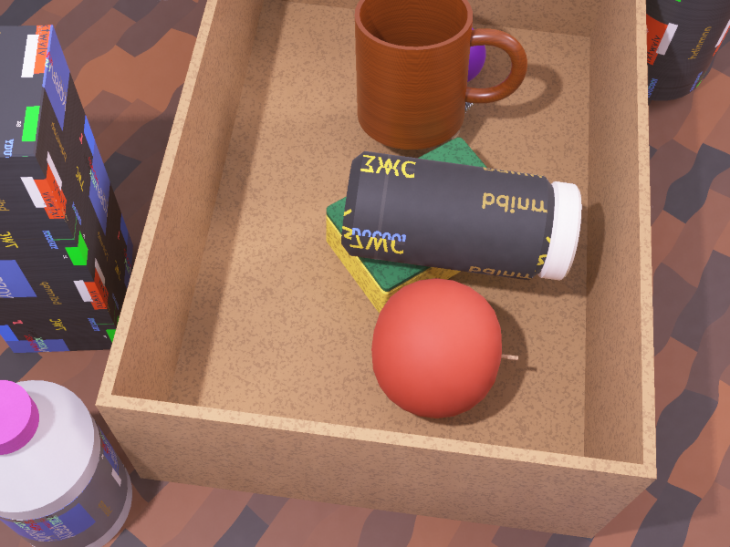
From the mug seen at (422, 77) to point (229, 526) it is two hundred eighty-five millimetres.
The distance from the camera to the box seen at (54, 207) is four hundred thirty-six millimetres.
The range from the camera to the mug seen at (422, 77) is five hundred sixty-seven millimetres.
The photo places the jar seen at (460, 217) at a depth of five hundred nineteen millimetres.
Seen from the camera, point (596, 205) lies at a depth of six hundred ten millimetres.
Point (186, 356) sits five hundred seventy-six millimetres from the camera.
